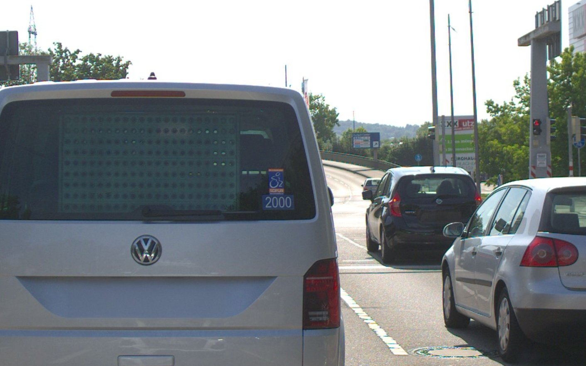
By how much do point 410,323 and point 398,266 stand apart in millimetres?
7764

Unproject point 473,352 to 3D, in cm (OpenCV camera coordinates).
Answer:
(154, 143, 1221)

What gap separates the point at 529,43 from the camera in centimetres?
5056

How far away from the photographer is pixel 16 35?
51.8 m

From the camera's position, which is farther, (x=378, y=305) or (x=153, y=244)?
(x=378, y=305)

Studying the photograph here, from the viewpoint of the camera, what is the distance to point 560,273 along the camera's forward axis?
10.4 m

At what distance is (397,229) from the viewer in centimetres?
2270

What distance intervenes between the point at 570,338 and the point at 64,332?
208 inches

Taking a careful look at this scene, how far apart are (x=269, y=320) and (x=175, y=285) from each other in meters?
0.44

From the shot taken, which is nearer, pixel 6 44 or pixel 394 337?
pixel 394 337

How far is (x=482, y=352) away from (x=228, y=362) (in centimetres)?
635

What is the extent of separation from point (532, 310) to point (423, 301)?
604 cm

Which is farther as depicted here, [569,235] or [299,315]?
[569,235]

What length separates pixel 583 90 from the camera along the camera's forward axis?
73528 mm

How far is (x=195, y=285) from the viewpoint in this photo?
20.5ft

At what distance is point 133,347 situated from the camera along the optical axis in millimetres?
6186

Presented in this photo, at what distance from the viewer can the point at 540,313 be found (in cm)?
1056

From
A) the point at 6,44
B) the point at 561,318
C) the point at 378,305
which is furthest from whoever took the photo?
the point at 6,44

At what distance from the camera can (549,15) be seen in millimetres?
49378

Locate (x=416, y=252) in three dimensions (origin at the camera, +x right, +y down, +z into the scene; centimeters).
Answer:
(194, 108, 2240)

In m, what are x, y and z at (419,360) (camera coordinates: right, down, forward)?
(1.01, 1.42, 11.49)

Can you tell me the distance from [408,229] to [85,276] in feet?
52.1

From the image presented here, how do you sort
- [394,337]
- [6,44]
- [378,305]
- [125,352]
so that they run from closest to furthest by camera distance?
[125,352] → [394,337] → [378,305] → [6,44]
